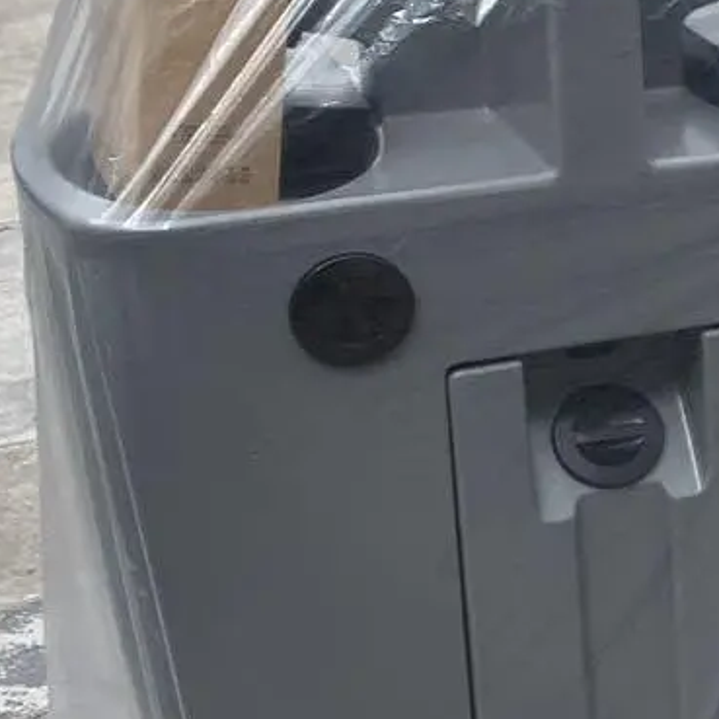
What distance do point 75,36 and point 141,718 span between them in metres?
0.59

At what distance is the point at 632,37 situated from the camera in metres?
1.51

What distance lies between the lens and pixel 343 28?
1.53m

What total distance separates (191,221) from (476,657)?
0.45 meters

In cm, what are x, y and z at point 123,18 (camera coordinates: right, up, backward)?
(-19, 27, -159)

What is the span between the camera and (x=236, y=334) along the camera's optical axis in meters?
1.49

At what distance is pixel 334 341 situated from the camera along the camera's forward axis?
151 cm

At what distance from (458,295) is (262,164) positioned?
0.18m

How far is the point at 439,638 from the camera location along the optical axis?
5.34ft

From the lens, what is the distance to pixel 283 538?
156 centimetres

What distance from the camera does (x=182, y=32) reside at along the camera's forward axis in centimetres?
151

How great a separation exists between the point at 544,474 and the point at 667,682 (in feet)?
0.78

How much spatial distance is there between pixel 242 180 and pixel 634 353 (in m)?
0.37

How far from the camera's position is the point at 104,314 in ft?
4.92

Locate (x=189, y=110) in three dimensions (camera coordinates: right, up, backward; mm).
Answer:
(-126, 186, -1486)

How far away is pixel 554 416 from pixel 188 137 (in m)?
0.39

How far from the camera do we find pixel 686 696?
172 centimetres

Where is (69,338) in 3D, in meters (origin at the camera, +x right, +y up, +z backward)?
(-0.23, 0.02, -1.57)
